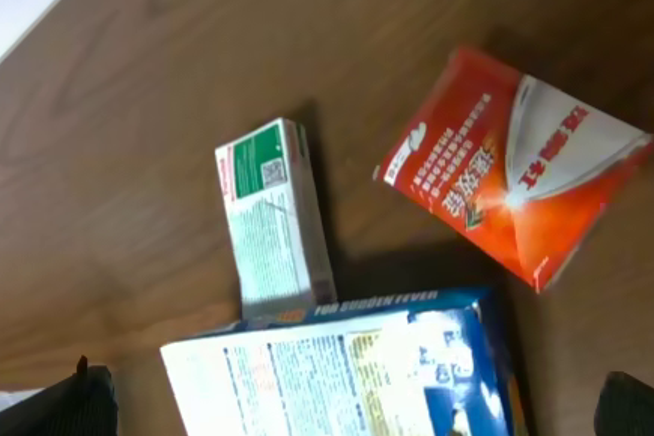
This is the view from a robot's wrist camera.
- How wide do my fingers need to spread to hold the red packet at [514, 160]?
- Around 8 cm.
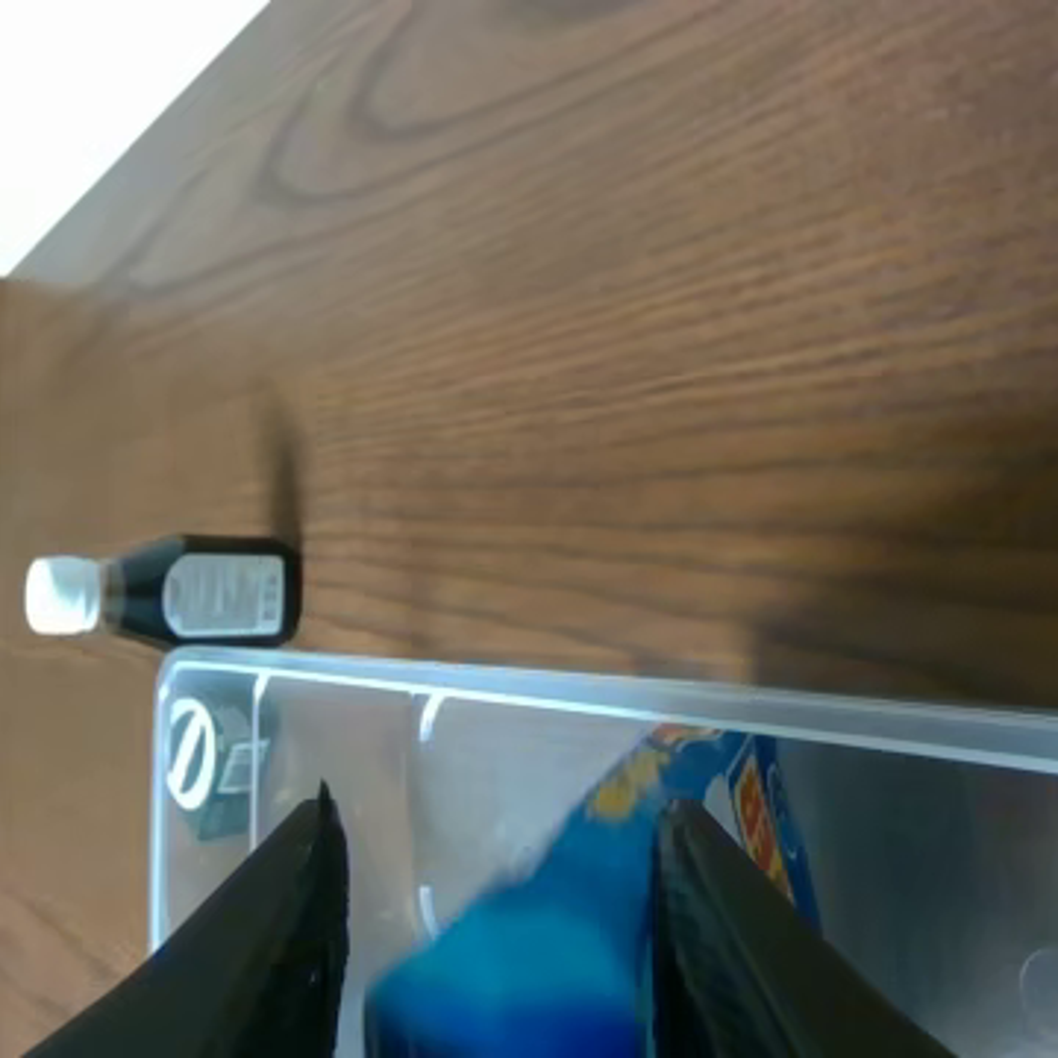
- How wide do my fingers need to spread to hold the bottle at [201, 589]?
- Around 4 cm.
